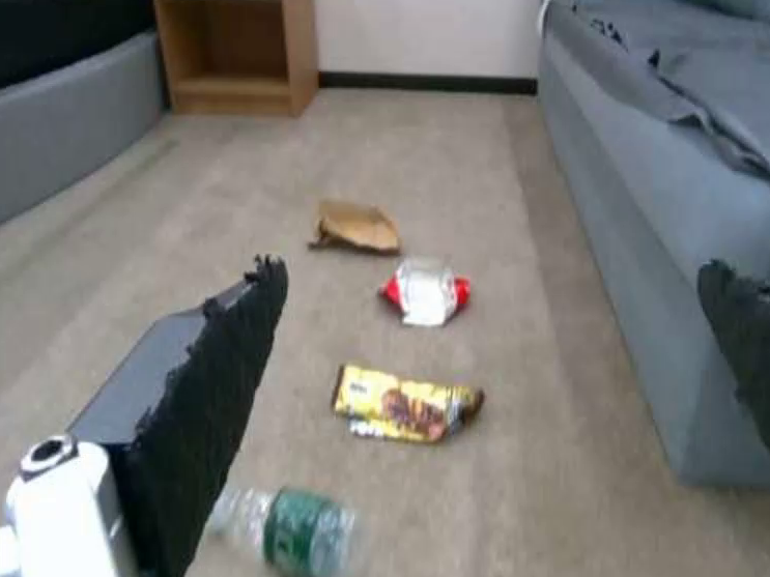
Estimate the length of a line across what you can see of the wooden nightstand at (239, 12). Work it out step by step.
Actual size ≈ 46.7 cm
Edges: (158, 18), (312, 7)
Size in the image = √((312 - 158)² + (18 - 7)²) = 154 px
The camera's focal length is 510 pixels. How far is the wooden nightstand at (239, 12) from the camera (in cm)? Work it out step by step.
Distance from the camera = focal length × actual size / size in the image = 510 × 46.7 / 154 = 154.7 cm
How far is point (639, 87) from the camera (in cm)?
73.8
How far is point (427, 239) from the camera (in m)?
1.055
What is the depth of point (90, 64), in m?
1.248
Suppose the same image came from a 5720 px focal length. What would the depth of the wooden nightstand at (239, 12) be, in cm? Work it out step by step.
Distance from the camera = focal length × actual size / size in the image = 5720 × 46.7 / 154 = 1734.6 cm
